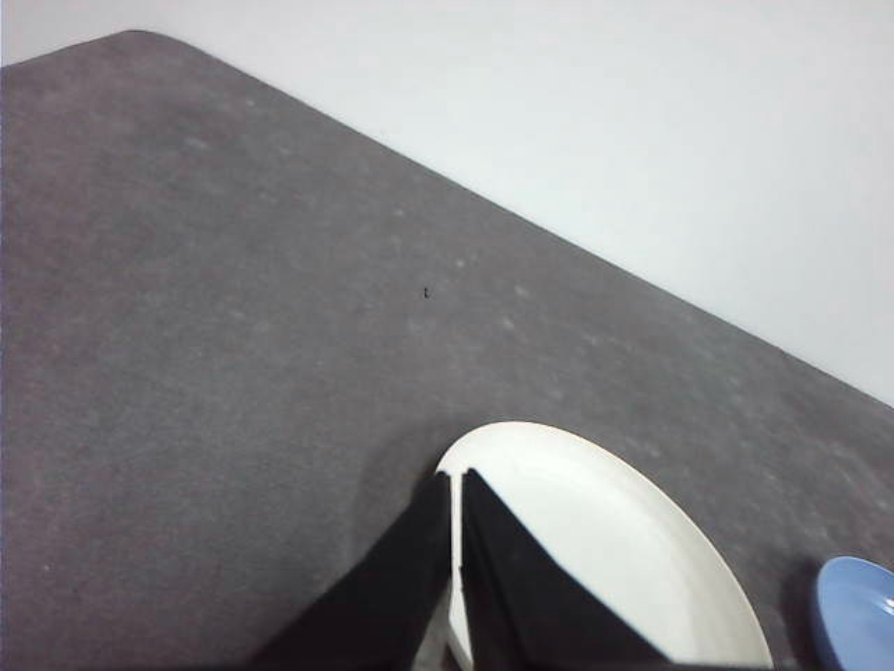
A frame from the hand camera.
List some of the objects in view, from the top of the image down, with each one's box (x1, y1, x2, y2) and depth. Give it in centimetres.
- white plate: [437, 422, 772, 671]; 38.5 cm
- blue bowl: [813, 556, 894, 671]; 44.9 cm

